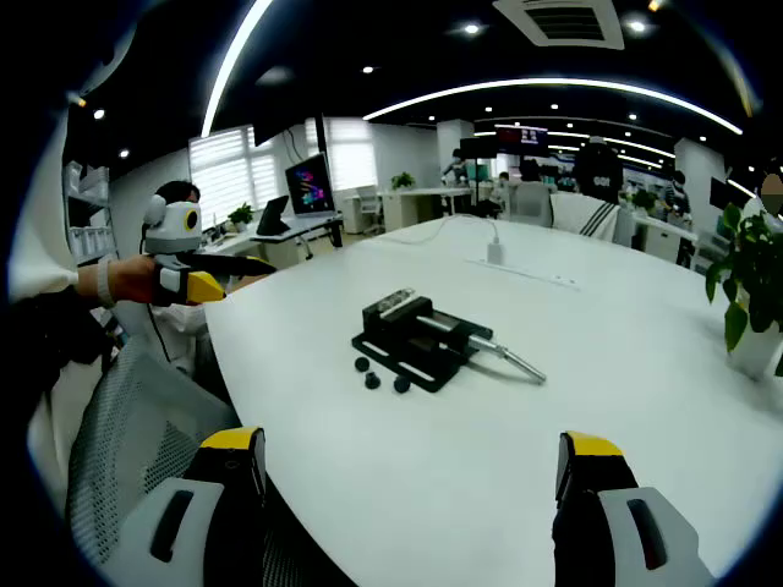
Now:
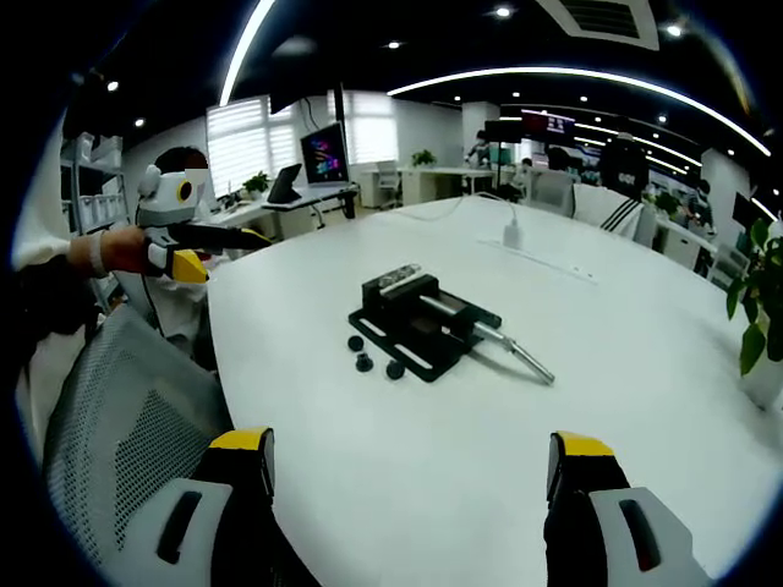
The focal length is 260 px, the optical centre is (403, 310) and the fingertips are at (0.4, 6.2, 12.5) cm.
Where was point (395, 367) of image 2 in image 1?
[401, 382]
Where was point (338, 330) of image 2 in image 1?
[342, 354]
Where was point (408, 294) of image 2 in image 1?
[405, 315]
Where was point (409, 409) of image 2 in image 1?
[415, 420]
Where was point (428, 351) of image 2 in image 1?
[429, 365]
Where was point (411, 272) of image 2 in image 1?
[406, 295]
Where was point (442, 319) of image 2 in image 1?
[439, 336]
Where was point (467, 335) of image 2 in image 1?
[463, 348]
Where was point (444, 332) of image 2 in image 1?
[442, 347]
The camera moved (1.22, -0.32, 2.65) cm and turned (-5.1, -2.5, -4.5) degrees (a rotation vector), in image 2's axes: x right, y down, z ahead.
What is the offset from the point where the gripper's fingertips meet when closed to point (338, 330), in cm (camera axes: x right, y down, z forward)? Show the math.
Same point in image 1: (342, 354)
Lens distortion: small
Without the rotation = (342, 354) rotated by (5.1, 2.5, 4.5) degrees = (352, 326)
Shift in x = 352 - 338 = 14 px
Pixels from centre = 352 - 403 = -51 px
Depth = (focal length · move right - pixels from centre · move ahead) / shift = (260 · 1.22 - (-51) · 2.65) / 14 = (317.2 - (-135.15)) / 14 = 452.35 / 14 = 32.3 cm
Right of the camera ≈ -8.4 cm
Down from the camera ≈ 2.5 cm
Offset = (right, down, depth) - fingertips = (-8.4, 2.5, 32.3) - (0.4, 6.2, 12.5) = (-8.8, -3.7, 19.8) cm
Would closing now pinch that exact spot? no
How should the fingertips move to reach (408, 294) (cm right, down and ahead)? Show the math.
Same point in image 1: (405, 315)
Lens distortion: small
Without the rotation = (405, 315) rotated by (5.1, 2.5, 4.5) degrees = (417, 292)
Shift in x = 417 - 408 = 9 px, too small to triangulate
Depth by eye ≈ 30.6 cm
Right of the camera = (x - centre x) · depth / focal length = (408 - 403) · 30.6 / 260 = 0.6 cm
Down from the camera = (y - centre y) · depth / focal length = (294 - 310) · 30.6 / 260 = -1.9 cm
Offset = (right, down, depth) - fingertips = (0.6, -1.9, 30.6) - (0.4, 6.2, 12.5) = (0.2, -8.1, 18.1) cm
Would closing now pinch that exact spot? no
